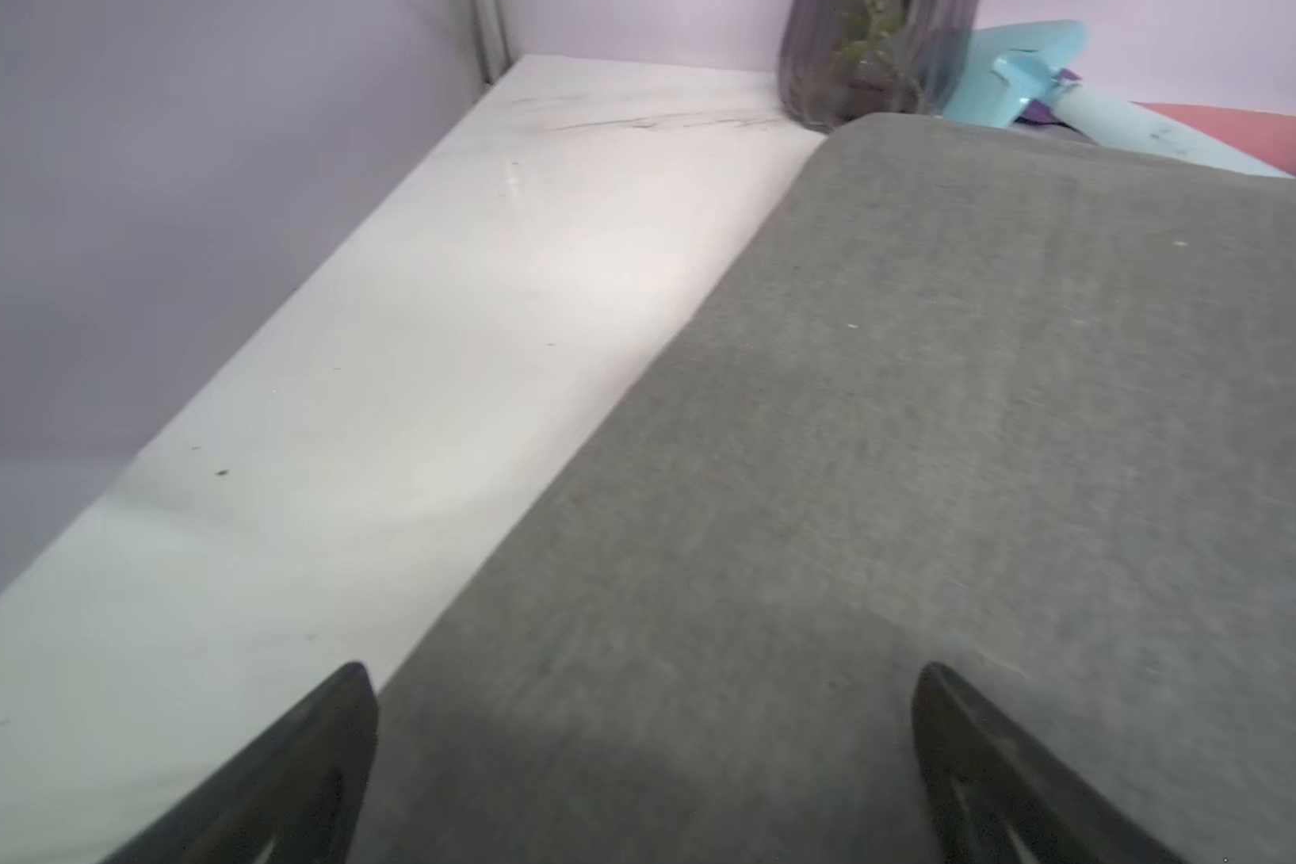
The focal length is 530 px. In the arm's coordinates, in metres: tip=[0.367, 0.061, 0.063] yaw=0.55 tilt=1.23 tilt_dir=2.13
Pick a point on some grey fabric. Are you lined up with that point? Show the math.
Grey fabric: at (1026, 427)
Where the gripper would land, going straight down: (658, 713)
Gap right in the image ≈ 0.095 m
Gap up in the image ≈ 0.059 m
Image right, in the arm's axes = (cos(yaw), sin(yaw)) = (cos(0.55), sin(0.55)) = (0.853, 0.523)
Image up, in the arm's axes = (-sin(yaw), cos(yaw)) = (-0.523, 0.853)
Move = gap right × image right + gap up × image up = 0.095 × (0.853, 0.523) + 0.059 × (-0.523, 0.853) = (0.050, 0.100) m
Goal = tip + move = (0.367, 0.061) + (0.050, 0.100) = (0.417, 0.161) m
Distance to move = √(0.050² + 0.100²) = 0.112 m
Lined up (within 0.02 m)? 0.112 ≥ 0.02, so no
